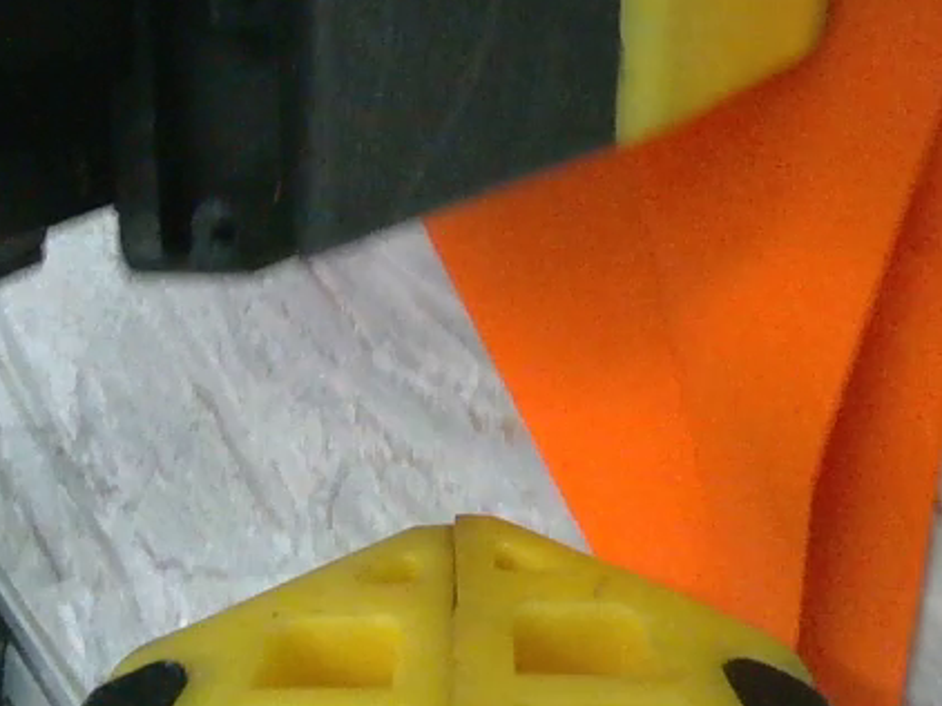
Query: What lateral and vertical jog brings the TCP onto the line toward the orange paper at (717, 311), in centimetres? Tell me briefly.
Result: Move the gripper 3.8 centimeters right and 1.0 centimeters up.
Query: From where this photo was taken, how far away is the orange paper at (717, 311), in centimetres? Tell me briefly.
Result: The camera is 12.3 centimeters from the orange paper at (717, 311).
